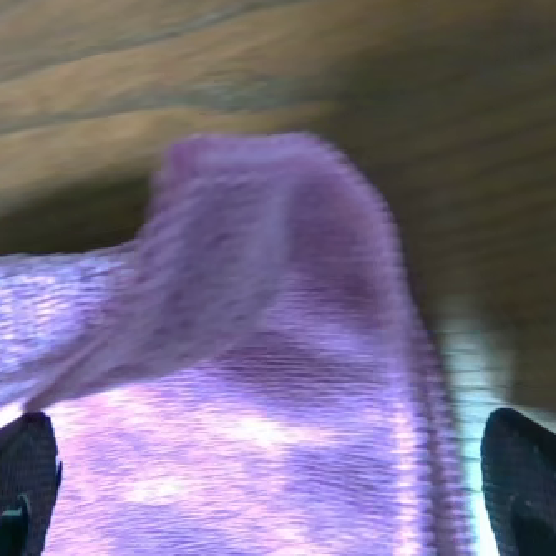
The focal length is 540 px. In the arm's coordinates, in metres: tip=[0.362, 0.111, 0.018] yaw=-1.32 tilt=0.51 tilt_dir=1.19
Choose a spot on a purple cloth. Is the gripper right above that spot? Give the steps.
Purple cloth: at (218, 351)
Going straight down, the gripper lands at: (310, 399)
Error right in the image ≈ -0.023 m
Error up in the image ≈ 0.008 m
Image right, in the arm's axes = (cos(yaw), sin(yaw)) = (cos(-1.32), sin(-1.32)) = (0.248, -0.969)
Image up, in the arm's axes = (-sin(yaw), cos(yaw)) = (0.969, 0.248)
Move = error right × image right + error up × image up = -0.023 × (0.248, -0.969) + 0.008 × (0.969, 0.248) = (0.002, 0.024) m
Target = tip + move = (0.362, 0.111) + (0.002, 0.024) = (0.364, 0.135) m
Length of the move = √(0.002² + 0.024²) = 0.024 m
Lined up (within 0.02 m)? 0.024 ≥ 0.02, so no
